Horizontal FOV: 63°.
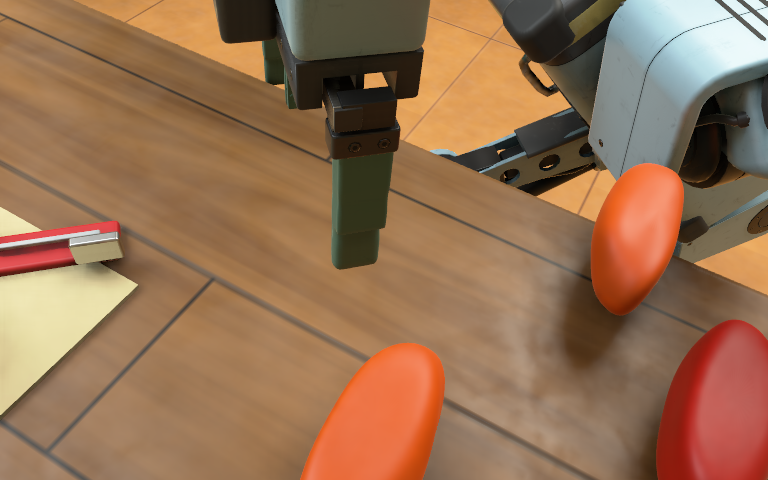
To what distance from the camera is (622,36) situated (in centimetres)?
44.9

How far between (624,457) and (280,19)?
11.02 inches

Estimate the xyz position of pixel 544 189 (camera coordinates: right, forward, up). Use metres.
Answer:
(0.274, 1.073, 0.086)

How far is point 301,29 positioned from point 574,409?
0.850 feet

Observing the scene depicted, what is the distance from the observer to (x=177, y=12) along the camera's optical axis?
2047mm

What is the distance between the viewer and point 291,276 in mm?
398

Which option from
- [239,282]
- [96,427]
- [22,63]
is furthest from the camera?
[22,63]

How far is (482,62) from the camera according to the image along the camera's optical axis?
6.569ft

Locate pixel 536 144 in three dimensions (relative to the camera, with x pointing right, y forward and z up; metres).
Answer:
(0.238, 0.981, 0.149)

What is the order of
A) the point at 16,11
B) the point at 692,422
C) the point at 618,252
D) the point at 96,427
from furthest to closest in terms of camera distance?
the point at 16,11 → the point at 618,252 → the point at 96,427 → the point at 692,422

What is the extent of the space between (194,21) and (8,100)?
1677 millimetres

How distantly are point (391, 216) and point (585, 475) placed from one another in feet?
0.668

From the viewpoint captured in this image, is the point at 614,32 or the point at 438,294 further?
the point at 614,32

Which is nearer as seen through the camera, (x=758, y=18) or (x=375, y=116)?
(x=375, y=116)

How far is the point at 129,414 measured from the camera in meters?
0.331

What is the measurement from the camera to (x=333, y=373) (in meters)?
0.356

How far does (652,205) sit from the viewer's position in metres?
0.374

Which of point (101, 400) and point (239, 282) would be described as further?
point (239, 282)

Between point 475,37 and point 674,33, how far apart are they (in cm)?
176.8

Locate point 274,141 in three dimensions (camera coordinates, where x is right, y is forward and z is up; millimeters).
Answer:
(-83, 480, 75)

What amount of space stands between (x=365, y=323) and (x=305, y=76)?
19.5cm

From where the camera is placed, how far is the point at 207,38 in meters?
1.964

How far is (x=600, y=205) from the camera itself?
5.311 ft
